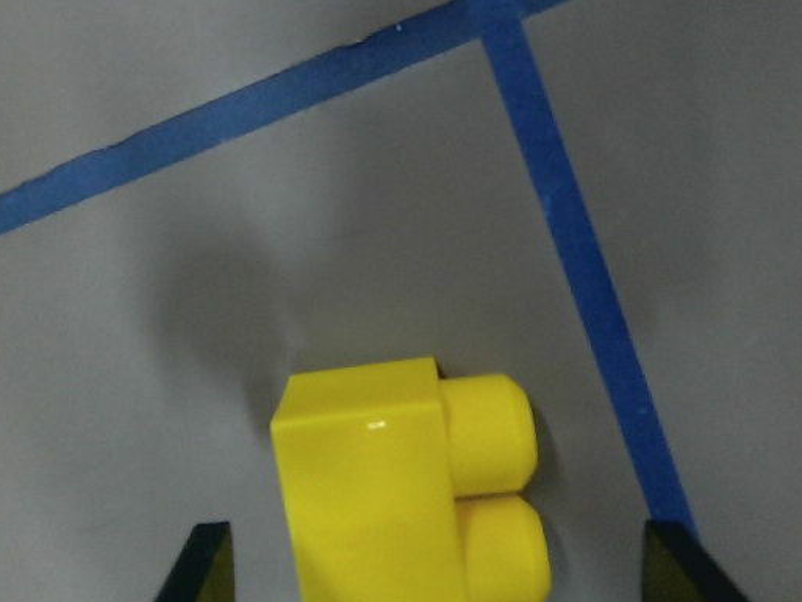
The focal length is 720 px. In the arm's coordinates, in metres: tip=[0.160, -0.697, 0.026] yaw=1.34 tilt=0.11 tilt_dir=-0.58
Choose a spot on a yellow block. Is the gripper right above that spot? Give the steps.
Yellow block: pixel (382, 526)
Going straight down, the gripper lands at: (441, 535)
Error right in the picture ≈ -0.013 m
Error up in the picture ≈ 0.005 m
Picture right, in the arm's axes = (cos(yaw), sin(yaw)) = (cos(1.34), sin(1.34)) = (0.229, 0.973)
Picture up, in the arm's axes = (-sin(yaw), cos(yaw)) = (-0.973, 0.229)
Move = error right × picture right + error up × picture up = -0.013 × (0.229, 0.973) + 0.005 × (-0.973, 0.229) = (-0.008, -0.012) m
Target = tip + move = (0.160, -0.697) + (-0.008, -0.012) = (0.152, -0.709) m
Distance to move = √((-0.008)² + (-0.012)²) = 0.014 m
Lined up (within 0.02 m)? 0.014 < 0.02, so yes
